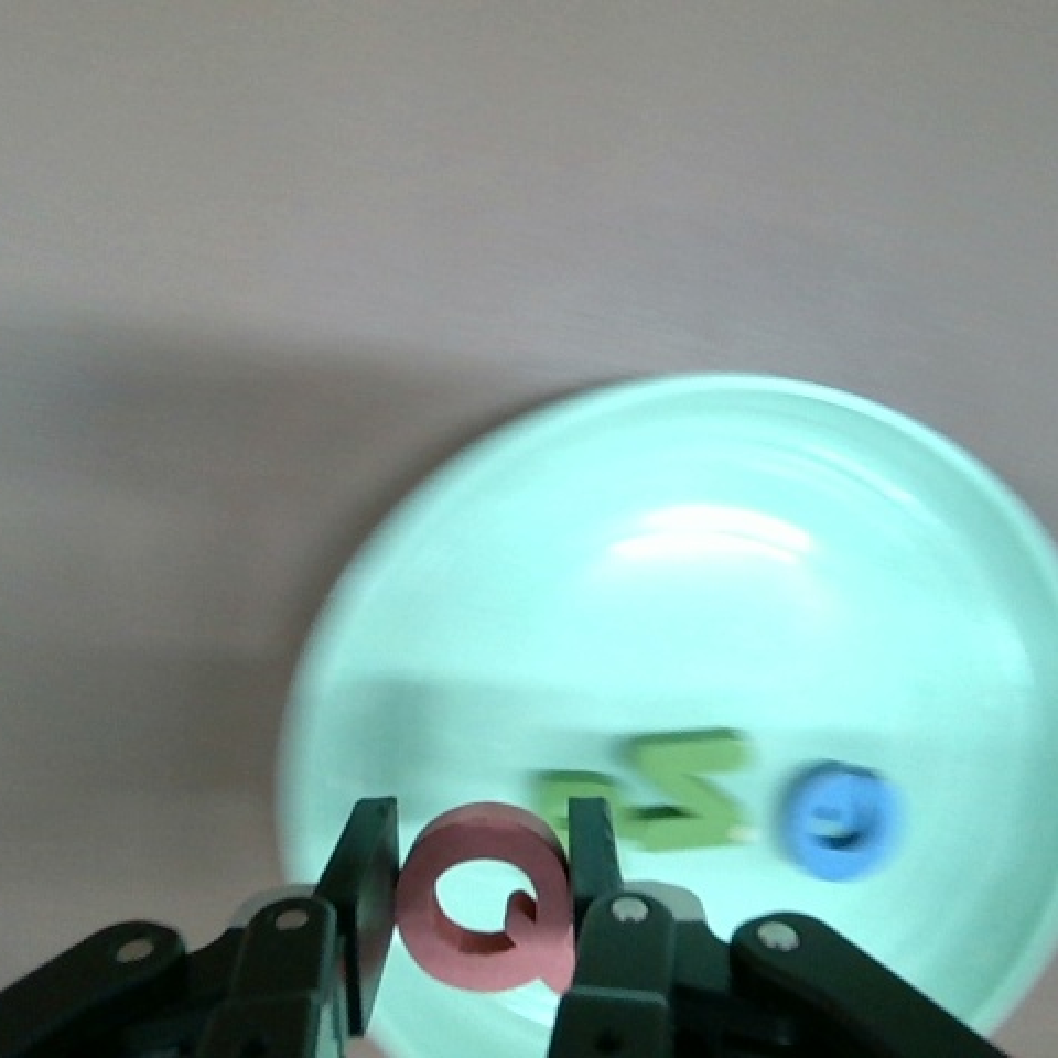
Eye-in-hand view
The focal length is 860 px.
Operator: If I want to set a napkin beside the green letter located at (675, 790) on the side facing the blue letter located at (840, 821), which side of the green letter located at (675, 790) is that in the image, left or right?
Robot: right
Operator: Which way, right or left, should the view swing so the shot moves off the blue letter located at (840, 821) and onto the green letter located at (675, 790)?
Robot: left
